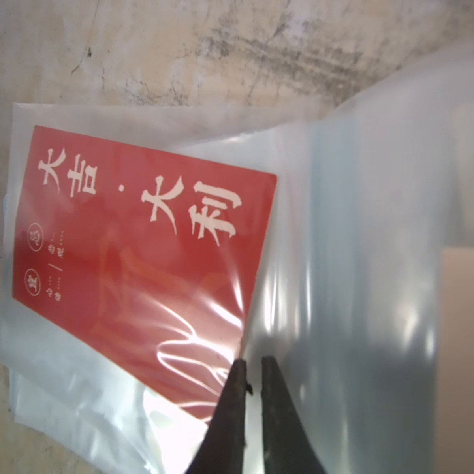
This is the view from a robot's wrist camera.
My hand camera: how far up or down to the red card @ (140, 226) from my aim (centimeters)? A rough figure will do.
4cm up
Please estimate how far the red card @ (140, 226) lies ahead of the gripper tips along its pointing axis. Give it in centimeters. A rough figure will do.
4cm
how far left or right do the fingers have to go to be in line with the red card @ (140, 226)
Give it in centimeters. A rough figure will do.
5cm to the left
